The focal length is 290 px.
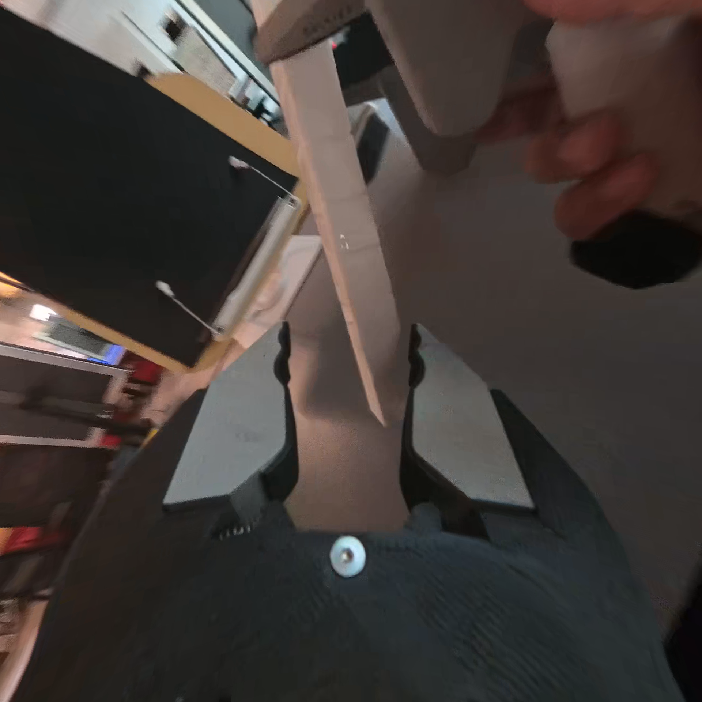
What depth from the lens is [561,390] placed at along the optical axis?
180mm

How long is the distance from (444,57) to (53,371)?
912mm

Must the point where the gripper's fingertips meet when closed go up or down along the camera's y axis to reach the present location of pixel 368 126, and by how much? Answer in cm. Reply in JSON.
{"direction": "up", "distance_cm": 39.4}

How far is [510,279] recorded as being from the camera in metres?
0.232

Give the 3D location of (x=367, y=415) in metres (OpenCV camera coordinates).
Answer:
(0.016, 0.060, 0.276)

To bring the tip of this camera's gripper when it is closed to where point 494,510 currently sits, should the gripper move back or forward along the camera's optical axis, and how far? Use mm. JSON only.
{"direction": "back", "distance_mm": 92}

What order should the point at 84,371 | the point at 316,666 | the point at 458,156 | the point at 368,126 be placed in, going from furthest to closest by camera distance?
the point at 84,371, the point at 368,126, the point at 458,156, the point at 316,666

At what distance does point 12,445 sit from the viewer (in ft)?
5.328

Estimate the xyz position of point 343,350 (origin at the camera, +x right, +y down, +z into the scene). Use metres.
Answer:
(-0.009, -0.001, 0.338)

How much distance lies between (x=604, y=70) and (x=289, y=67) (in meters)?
0.096

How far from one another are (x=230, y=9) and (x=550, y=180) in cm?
96.2

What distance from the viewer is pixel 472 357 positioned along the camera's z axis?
228 millimetres

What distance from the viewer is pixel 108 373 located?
71.9 cm

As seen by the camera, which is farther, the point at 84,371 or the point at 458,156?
the point at 84,371

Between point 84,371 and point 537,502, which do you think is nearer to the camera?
point 537,502

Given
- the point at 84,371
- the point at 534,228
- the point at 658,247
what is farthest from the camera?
the point at 84,371

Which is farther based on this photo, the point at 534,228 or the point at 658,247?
the point at 534,228

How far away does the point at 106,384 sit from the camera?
72.6 cm

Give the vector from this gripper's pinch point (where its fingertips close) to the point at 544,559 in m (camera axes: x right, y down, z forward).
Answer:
(0.035, 0.052, -0.100)

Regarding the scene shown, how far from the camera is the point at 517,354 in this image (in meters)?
0.206

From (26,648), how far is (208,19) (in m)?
5.769

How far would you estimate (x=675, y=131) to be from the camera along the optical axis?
0.082 m

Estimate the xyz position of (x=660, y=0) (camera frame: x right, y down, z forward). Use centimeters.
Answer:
(6.7, -7.6, 6.4)

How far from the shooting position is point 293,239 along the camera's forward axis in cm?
56.1

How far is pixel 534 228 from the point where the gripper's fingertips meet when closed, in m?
0.188

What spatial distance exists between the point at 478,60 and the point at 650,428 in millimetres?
179

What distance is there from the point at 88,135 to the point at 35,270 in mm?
178
